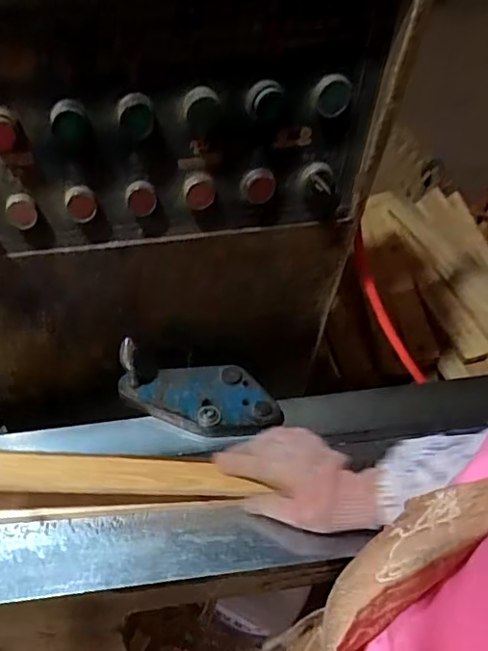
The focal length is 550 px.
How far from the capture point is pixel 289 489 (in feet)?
1.88

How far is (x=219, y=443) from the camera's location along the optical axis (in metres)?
0.64

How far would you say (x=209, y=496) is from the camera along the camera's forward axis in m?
0.58

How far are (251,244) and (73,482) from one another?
30.3 cm

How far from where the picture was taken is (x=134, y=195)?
0.53m

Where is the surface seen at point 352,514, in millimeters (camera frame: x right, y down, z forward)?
(108, 199, 564)

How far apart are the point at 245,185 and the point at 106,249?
147mm

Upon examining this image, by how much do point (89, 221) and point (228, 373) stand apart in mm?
246

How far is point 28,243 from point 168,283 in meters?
0.15

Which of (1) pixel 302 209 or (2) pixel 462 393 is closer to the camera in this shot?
(1) pixel 302 209

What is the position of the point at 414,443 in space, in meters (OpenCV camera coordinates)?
(0.162, 0.124, 0.568)

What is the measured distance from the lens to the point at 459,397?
69.8cm

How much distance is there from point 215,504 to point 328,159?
35.7 cm

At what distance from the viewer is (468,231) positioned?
4.216ft

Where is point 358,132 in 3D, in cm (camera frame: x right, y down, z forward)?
(8.8, -15.1, 53.0)

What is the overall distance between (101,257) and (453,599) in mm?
449

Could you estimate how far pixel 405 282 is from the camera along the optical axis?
119.2 cm

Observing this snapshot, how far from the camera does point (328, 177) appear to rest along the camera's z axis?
56.1 cm

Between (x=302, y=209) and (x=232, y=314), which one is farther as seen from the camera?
(x=232, y=314)

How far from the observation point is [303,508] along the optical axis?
56.5cm
